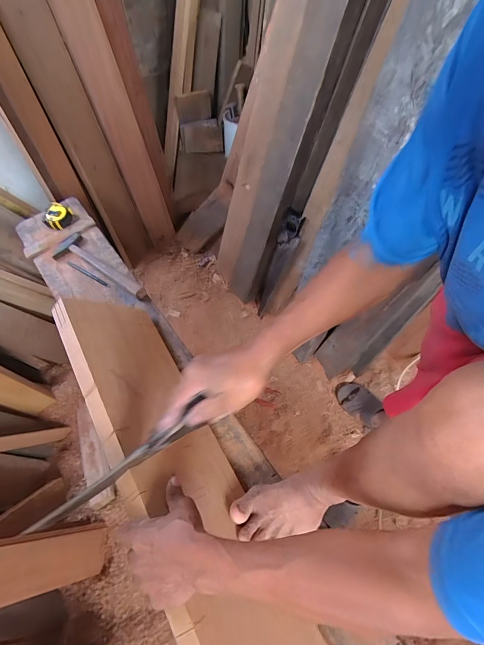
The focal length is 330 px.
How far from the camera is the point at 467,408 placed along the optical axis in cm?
25.6

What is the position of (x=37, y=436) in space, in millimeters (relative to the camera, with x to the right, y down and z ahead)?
(-560, 314, 916)

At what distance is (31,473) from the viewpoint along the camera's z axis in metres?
0.87

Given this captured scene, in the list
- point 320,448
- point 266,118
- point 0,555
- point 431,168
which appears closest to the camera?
point 431,168

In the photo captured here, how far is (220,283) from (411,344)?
816 mm

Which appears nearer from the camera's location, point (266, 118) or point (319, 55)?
point (319, 55)

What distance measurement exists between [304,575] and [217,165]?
167.6cm

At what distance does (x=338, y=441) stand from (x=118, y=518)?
751 millimetres

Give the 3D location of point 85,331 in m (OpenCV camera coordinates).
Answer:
(-0.272, 0.015, 0.578)

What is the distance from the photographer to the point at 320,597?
0.985 ft

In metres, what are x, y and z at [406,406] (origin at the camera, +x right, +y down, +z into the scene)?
(0.328, 0.167, 0.666)

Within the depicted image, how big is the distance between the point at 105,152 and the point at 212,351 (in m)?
0.85

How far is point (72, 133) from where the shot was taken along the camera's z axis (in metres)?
1.07

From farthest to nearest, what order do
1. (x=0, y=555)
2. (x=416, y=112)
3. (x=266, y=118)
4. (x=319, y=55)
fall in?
1. (x=266, y=118)
2. (x=319, y=55)
3. (x=416, y=112)
4. (x=0, y=555)

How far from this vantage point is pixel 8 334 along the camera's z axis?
0.99 metres

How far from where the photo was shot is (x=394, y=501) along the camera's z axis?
1.124 feet

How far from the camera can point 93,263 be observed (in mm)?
828

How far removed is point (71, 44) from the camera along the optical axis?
87.5 cm

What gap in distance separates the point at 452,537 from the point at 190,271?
138.5 cm

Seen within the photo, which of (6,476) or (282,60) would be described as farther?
(282,60)

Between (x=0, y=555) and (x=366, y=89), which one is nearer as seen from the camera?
(x=0, y=555)

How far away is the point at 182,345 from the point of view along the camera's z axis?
0.75 m

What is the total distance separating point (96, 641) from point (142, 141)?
159.2 centimetres
